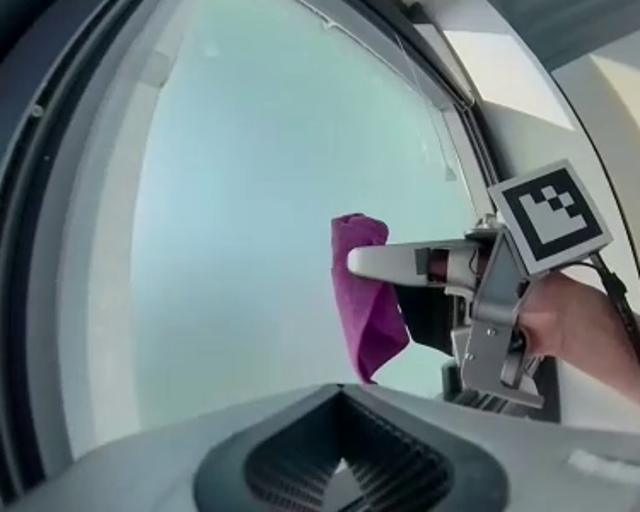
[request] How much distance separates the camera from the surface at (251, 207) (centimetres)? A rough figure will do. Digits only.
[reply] 24
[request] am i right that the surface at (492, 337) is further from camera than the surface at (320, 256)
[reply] No
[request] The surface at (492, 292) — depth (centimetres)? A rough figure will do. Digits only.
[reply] 14
